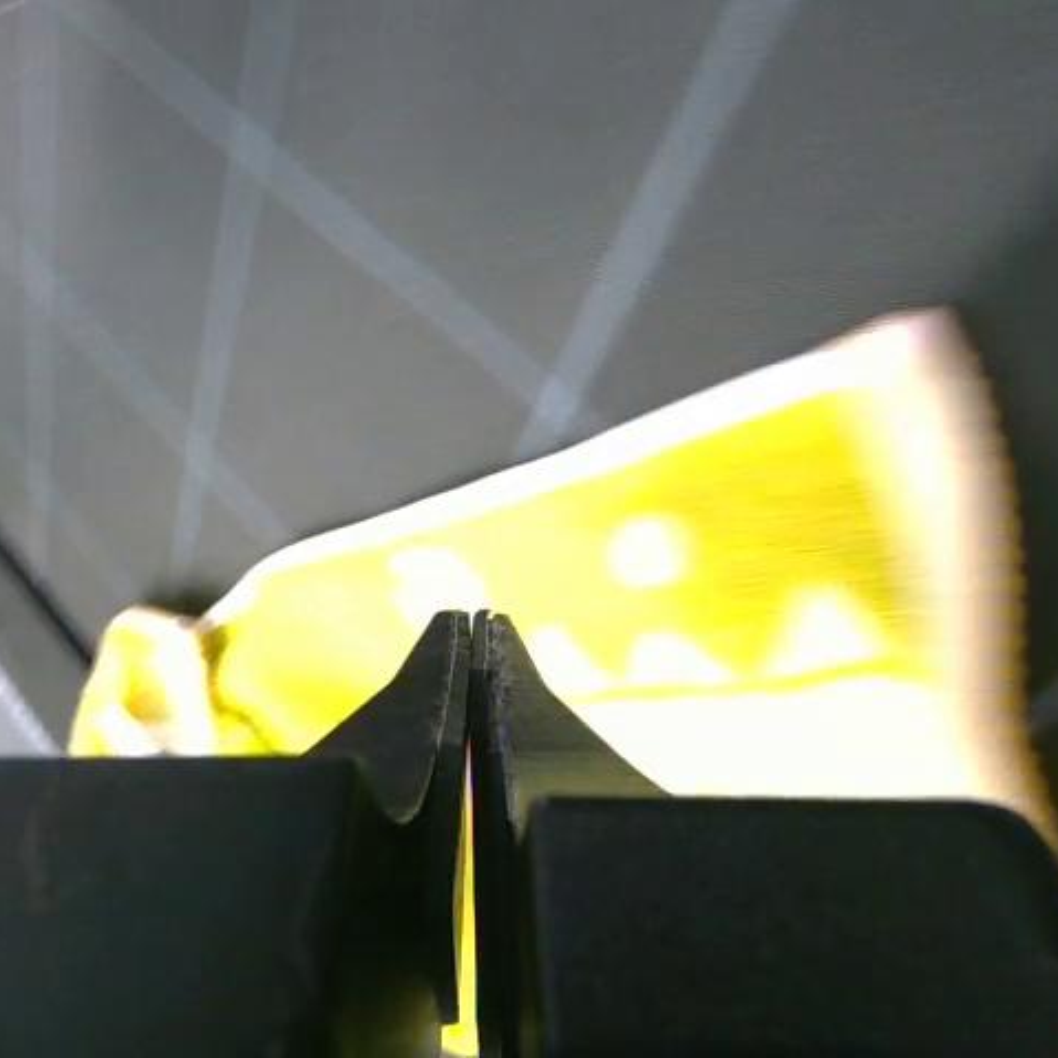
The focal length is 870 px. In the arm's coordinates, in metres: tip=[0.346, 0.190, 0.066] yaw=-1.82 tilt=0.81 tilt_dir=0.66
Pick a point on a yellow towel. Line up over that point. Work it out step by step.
Yellow towel: pixel (760, 582)
Where the gripper would land: (619, 541)
Gap right in the picture ≈ 0.032 m
Gap up in the picture ≈ 0.001 m
Picture right, in the arm's axes = (cos(yaw), sin(yaw)) = (cos(-1.82), sin(-1.82)) = (-0.247, -0.969)
Picture up, in the arm's axes = (-sin(yaw), cos(yaw)) = (0.969, -0.247)
Move = gap right × picture right + gap up × picture up = 0.032 × (-0.247, -0.969) + 0.001 × (0.969, -0.247) = (-0.007, -0.031) m
Target = tip + move = (0.346, 0.190) + (-0.007, -0.031) = (0.339, 0.159) m
Distance to move = √((-0.007)² + (-0.031)²) = 0.032 m
Already lined up (within 0.02 m)? 0.032 ≥ 0.02, so no
